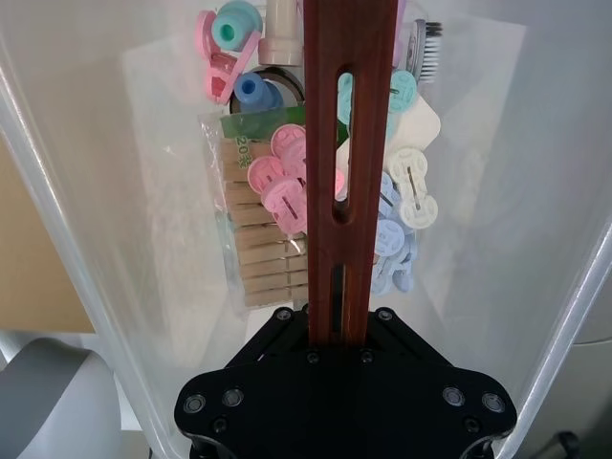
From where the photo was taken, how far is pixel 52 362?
1.615ft

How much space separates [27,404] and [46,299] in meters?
0.14

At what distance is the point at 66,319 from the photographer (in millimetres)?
457

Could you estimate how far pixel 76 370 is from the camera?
0.49 metres

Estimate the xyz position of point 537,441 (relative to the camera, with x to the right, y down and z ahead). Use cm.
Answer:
(89.9, 81.4, 143.1)

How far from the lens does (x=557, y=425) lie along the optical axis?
1.37 metres

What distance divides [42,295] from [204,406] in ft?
1.43

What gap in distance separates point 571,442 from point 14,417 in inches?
67.35

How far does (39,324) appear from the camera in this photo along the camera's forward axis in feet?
1.51

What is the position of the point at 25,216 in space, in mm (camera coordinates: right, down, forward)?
(-292, -14, 389)

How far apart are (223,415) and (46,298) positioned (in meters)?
0.44

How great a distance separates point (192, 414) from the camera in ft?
0.34

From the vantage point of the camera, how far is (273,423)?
0.10 m

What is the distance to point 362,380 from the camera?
4.49 inches

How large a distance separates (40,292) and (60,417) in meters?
0.17

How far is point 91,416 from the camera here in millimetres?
520

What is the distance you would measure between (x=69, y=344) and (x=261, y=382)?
0.56 meters

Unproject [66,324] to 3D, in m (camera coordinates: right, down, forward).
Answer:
(-0.295, 0.118, 0.461)
